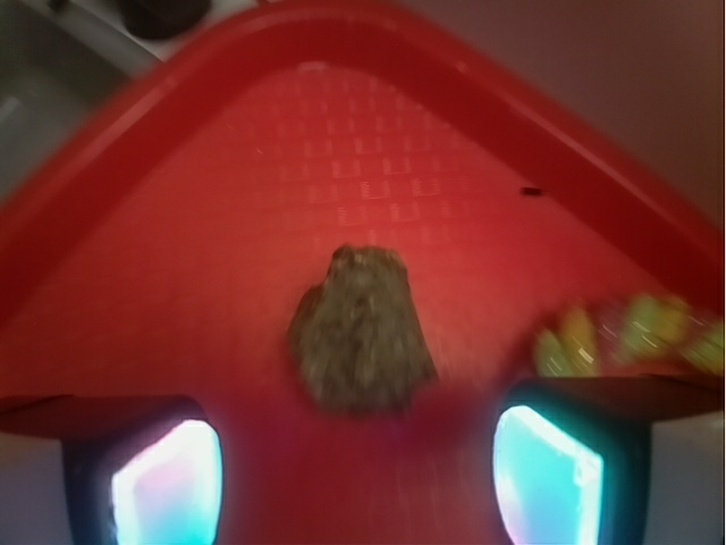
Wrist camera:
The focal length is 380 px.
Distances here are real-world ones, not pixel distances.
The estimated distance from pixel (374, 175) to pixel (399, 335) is 61 millimetres.
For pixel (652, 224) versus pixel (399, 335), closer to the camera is pixel (399, 335).
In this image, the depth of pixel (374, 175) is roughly 119 millimetres.
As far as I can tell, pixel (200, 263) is 109 millimetres from the camera.
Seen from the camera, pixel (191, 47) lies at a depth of 113 millimetres.
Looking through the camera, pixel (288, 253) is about 111 millimetres away.
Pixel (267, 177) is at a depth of 117 millimetres.
